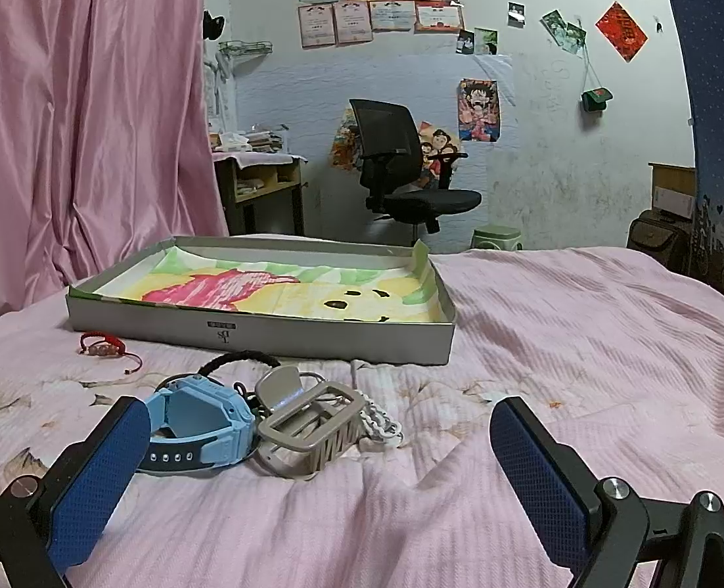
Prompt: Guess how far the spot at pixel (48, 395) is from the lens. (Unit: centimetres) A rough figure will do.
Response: 19 cm

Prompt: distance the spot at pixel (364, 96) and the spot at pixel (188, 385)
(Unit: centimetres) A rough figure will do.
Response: 222 cm

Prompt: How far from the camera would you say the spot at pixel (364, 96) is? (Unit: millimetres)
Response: 2087 mm

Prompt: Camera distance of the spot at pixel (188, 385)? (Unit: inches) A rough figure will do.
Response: 8 in

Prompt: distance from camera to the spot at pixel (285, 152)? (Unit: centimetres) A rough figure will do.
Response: 204 cm

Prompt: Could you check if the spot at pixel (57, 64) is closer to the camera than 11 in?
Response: nope

